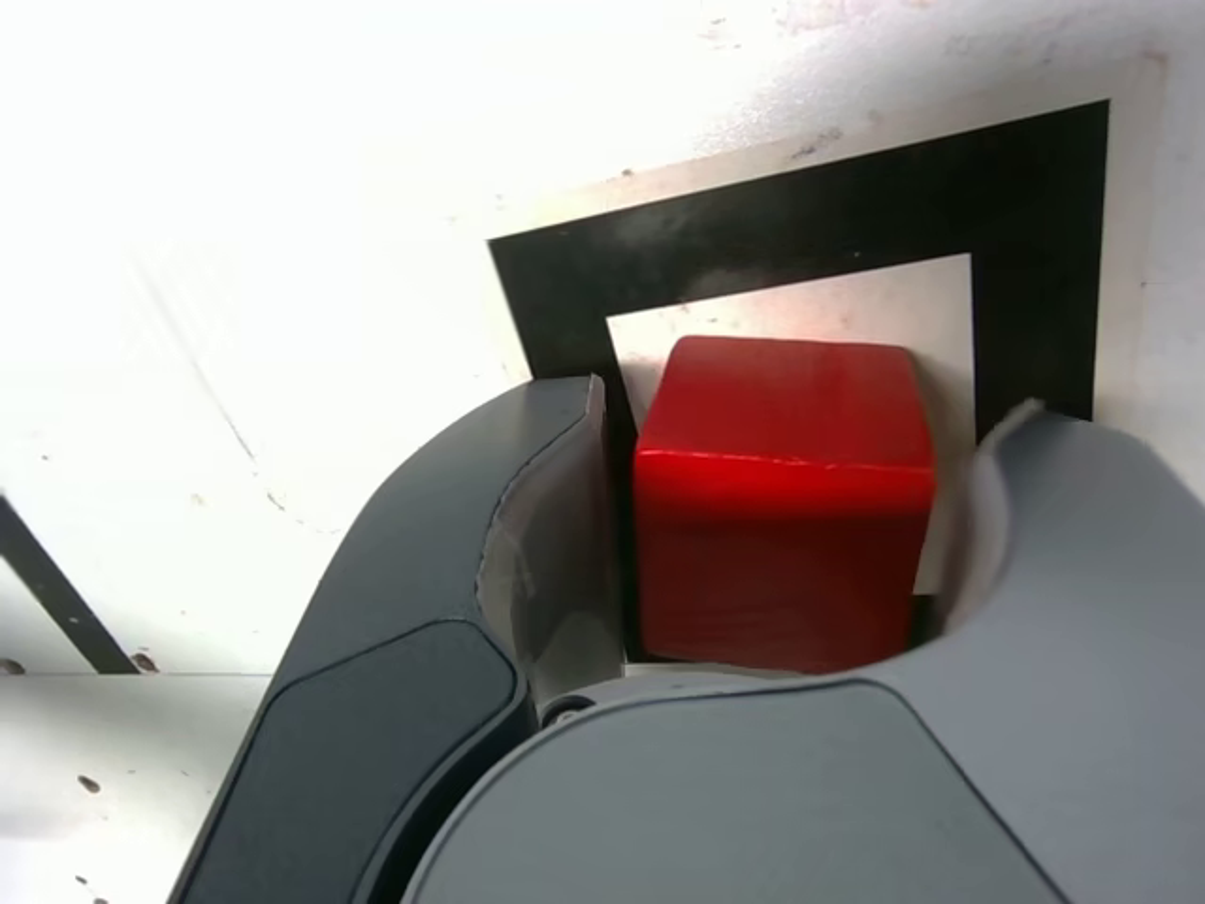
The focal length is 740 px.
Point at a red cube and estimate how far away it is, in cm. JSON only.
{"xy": [782, 492], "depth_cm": 10.0}
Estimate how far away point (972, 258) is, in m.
0.12
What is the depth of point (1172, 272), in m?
0.11
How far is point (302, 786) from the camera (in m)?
0.06
